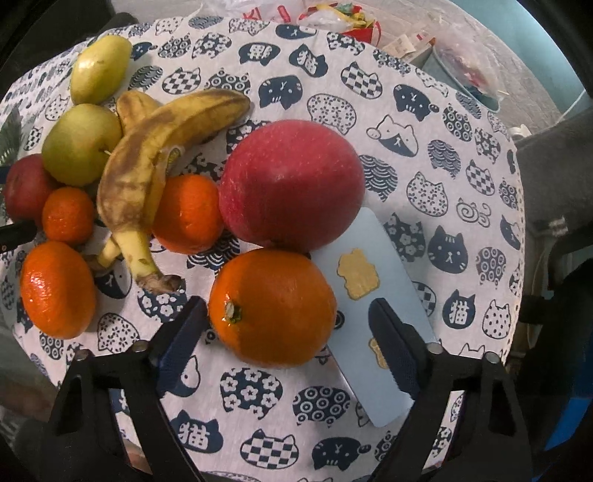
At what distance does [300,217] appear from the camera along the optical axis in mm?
93

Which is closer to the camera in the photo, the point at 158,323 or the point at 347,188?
the point at 347,188

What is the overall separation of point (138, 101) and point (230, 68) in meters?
0.085

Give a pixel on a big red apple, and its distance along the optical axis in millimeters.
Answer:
[293, 185], 88 millimeters

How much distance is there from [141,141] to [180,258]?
0.081 metres

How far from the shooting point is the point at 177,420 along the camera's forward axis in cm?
10.5

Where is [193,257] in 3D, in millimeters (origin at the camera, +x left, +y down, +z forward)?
(62, 12, 143)

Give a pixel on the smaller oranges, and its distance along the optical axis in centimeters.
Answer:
[187, 213], 10.9 centimeters

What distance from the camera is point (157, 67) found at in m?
0.153

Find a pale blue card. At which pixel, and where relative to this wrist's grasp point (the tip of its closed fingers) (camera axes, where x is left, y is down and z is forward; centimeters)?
(395, 290), offset (-7.4, -0.2, 1.3)

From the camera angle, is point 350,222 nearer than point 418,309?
Yes

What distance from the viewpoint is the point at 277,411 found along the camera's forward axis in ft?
0.403

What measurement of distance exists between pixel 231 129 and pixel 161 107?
0.203 ft

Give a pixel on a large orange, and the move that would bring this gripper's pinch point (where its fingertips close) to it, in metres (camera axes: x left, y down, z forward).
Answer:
(272,308), offset (0.007, -0.009, -0.041)

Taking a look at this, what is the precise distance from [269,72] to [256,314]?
0.611 feet

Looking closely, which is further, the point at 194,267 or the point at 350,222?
the point at 194,267

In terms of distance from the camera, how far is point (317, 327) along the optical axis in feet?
0.302

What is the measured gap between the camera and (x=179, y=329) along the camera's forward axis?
0.260 feet

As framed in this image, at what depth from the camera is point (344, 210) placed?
0.099 meters

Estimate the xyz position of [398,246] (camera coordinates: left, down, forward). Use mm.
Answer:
(-83, 4, 155)

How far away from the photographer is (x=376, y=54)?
154 mm
